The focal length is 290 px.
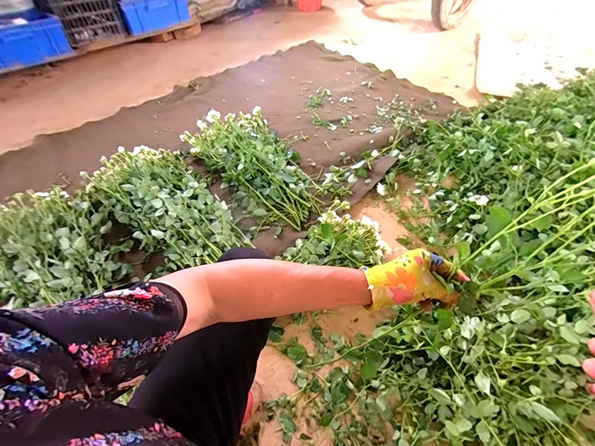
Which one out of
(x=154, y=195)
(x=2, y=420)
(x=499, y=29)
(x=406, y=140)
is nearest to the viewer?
(x=2, y=420)

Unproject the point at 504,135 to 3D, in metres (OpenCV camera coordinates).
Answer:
(0.663, -0.280, 0.913)

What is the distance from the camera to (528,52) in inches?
67.43

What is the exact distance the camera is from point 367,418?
1.993 ft

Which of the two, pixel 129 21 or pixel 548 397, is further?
pixel 129 21

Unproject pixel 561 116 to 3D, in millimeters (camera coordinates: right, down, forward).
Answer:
(908, -367, 981)

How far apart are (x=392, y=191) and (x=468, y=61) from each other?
1.244 m

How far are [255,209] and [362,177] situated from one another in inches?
15.77

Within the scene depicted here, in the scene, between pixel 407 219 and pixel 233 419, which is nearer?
pixel 233 419

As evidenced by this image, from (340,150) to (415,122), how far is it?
0.362 m

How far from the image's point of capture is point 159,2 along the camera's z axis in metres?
1.502

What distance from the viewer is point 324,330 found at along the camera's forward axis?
28.85 inches

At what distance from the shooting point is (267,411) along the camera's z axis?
62.6cm

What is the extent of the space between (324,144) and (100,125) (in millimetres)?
995

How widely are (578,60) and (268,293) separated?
7.503ft

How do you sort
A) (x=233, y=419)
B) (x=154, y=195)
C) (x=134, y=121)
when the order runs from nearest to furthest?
(x=233, y=419)
(x=154, y=195)
(x=134, y=121)

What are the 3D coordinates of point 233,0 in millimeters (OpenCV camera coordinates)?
(-439, -1520, 1955)

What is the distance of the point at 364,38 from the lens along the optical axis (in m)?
1.862

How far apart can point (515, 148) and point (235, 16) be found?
196.7cm

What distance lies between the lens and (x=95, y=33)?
4.724ft

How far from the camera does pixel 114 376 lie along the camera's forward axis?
0.807 feet

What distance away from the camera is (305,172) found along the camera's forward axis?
1043mm

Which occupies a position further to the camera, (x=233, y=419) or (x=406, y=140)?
(x=406, y=140)
